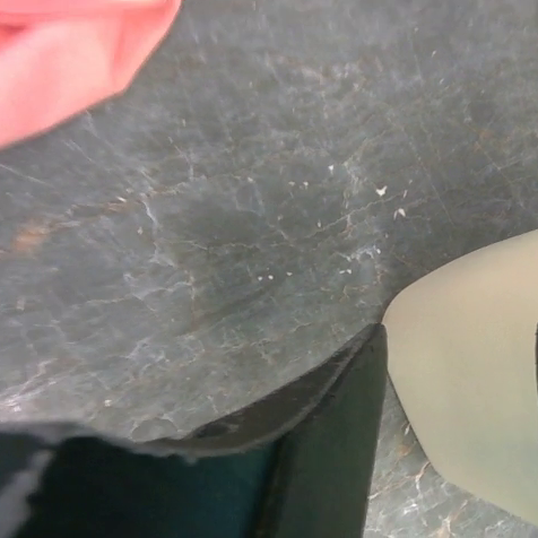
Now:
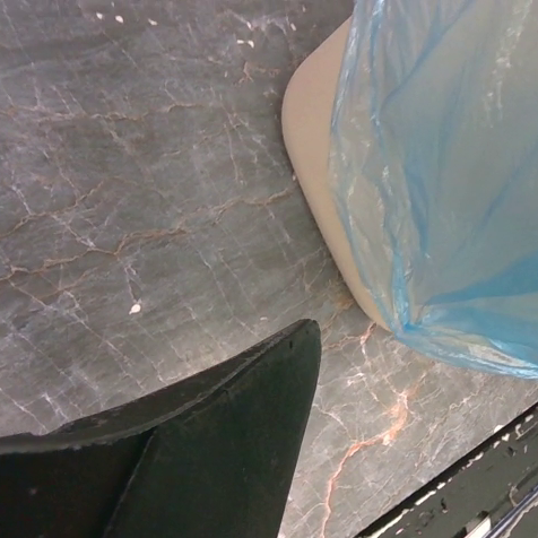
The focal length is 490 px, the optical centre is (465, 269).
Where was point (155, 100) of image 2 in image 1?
[288, 325]
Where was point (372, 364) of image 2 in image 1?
[424, 496]
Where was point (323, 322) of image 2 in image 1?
[388, 468]
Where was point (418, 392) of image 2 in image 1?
[459, 518]
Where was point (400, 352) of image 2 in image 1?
[446, 485]
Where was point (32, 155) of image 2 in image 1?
[219, 375]
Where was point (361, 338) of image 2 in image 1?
[416, 477]
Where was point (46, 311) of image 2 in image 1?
hidden
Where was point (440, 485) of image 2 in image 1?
out of view
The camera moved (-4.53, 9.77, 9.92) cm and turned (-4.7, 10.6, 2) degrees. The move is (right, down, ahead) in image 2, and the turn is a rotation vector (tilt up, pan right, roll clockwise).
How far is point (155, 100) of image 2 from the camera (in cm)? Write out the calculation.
Match in image 1: (288, 325)
Lens distortion: small
Without the rotation = (288, 325) rotated by (4.7, -10.6, -2) degrees = (180, 296)
Parallax in y = 296 - 100 = 196 px
Pixels from centre = 296 - 269 = 27 px
Depth = (focal length * move down - pixels from centre * move ahead) / parallax = (490 * 9.77 - 27 * 9.92) / 196 = (4787.3 - 267.84) / 196 = 4519.46 / 196 = 23.1 cm
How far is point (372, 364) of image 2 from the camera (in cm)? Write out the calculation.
Match in image 1: (424, 496)
Lens distortion: small
Without the rotation = (424, 496) rotated by (4.7, -10.6, -2) degrees = (341, 458)
Parallax in y = 458 - 364 = 94 px
Pixels from centre = 458 - 269 = 189 px
Depth = (focal length * move down - pixels from centre * move ahead) / parallax = (490 * 9.77 - 189 * 9.92) / 94 = (4787.3 - 1874.88) / 94 = 2912.42 / 94 = 31.0 cm
